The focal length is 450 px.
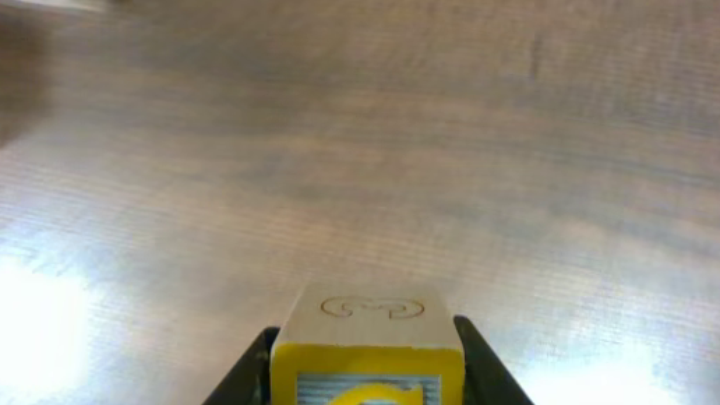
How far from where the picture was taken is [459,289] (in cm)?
16.4

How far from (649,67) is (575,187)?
1.71 inches

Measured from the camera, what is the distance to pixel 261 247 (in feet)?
0.540

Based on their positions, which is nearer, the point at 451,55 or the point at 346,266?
the point at 451,55

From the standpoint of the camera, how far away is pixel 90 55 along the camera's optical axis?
0.151 meters

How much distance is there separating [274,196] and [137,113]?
5.5cm

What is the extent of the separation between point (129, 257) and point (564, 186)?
6.23 inches

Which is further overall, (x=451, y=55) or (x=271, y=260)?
(x=271, y=260)

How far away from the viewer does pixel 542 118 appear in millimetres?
147

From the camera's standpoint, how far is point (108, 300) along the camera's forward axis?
0.174m

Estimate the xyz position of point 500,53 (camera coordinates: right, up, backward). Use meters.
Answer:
(0.045, 0.047, -0.143)

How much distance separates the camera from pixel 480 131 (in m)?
0.149

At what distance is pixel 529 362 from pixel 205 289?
12.3 centimetres

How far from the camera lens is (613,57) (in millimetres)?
141

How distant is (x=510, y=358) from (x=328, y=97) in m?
0.115

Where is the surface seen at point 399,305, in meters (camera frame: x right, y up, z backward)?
(0.008, -0.020, -0.090)

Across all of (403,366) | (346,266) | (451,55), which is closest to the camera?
(403,366)

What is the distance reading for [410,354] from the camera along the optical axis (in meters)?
0.072

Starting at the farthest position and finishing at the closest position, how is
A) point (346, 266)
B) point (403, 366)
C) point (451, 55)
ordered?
point (346, 266) → point (451, 55) → point (403, 366)

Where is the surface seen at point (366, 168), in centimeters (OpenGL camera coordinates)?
(0.2, 1.2, -15.5)

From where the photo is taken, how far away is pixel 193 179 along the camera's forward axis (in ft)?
0.524

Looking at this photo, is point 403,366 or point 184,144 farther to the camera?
point 184,144

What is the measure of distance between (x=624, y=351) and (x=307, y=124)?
0.459 ft
